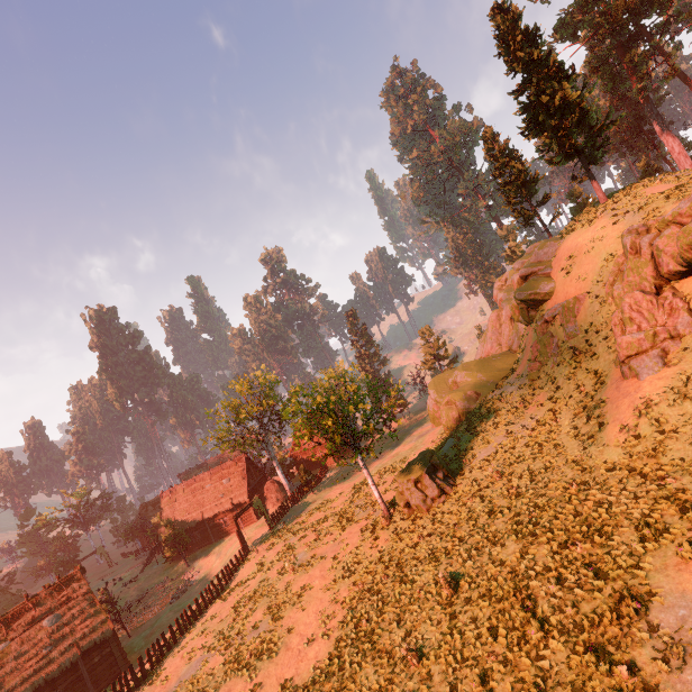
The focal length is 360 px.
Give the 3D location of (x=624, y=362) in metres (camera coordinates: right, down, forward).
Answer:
(12.68, 0.76, 16.24)

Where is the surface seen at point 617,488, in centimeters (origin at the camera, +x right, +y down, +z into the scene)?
(977, 513, 1284)

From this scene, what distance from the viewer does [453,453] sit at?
986 inches

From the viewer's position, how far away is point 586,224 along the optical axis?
23.7 metres

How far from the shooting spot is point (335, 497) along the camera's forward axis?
36.6m

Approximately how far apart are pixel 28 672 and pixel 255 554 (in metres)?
15.6

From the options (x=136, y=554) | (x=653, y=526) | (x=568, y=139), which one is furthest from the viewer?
(x=136, y=554)

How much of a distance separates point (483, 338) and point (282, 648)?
40.0m

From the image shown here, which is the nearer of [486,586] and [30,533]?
[486,586]

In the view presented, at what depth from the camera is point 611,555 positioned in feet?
35.2

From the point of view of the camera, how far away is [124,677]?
20763 mm

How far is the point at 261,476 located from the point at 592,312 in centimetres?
4543

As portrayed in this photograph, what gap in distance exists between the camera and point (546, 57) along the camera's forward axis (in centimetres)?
2551

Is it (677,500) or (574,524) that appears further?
(574,524)

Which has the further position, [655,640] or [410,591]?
[410,591]

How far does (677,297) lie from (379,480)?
26607mm

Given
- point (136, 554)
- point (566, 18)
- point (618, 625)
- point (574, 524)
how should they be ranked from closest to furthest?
point (618, 625), point (574, 524), point (566, 18), point (136, 554)

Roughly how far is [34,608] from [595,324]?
4377 centimetres

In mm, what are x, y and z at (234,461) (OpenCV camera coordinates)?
(-15110, 15612, 48820)

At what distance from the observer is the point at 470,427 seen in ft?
86.5

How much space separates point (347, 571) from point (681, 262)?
22.8 m

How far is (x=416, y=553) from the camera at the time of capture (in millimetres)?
18152

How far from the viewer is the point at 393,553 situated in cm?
1954
